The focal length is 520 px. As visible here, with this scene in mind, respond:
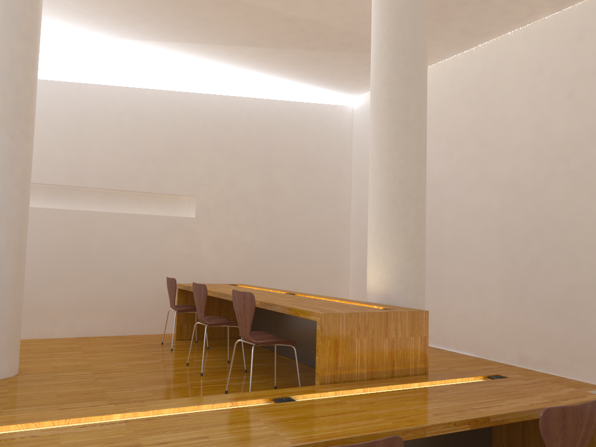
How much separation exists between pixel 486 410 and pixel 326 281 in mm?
4703

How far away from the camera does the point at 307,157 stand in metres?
7.01

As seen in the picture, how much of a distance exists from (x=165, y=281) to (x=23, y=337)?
5.09 feet

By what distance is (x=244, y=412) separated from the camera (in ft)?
7.30

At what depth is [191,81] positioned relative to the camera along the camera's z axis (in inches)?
254

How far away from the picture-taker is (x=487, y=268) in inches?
198

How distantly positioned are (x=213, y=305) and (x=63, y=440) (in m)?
3.95

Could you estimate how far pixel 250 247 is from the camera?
259 inches

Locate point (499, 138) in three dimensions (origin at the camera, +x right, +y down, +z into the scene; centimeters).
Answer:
(195, -82, 500)

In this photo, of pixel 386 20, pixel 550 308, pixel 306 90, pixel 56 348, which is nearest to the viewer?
pixel 386 20

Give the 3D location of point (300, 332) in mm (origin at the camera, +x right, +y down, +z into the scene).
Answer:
(23, 961, 4568)

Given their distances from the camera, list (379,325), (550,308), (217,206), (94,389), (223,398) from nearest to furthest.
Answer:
(223,398) < (379,325) < (94,389) < (550,308) < (217,206)

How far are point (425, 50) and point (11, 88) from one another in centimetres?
305

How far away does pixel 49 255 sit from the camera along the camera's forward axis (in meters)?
5.51

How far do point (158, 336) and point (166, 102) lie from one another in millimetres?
2748

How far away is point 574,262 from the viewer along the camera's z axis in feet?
13.9

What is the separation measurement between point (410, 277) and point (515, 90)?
2.39 meters

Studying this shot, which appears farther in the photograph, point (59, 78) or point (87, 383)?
point (59, 78)

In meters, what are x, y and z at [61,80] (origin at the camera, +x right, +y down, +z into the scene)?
(-2.64, -1.60, 5.77)

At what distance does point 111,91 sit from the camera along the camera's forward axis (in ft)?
19.3

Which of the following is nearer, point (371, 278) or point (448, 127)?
point (371, 278)

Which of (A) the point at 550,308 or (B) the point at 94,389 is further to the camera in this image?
(A) the point at 550,308

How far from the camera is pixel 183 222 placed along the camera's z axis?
619 centimetres
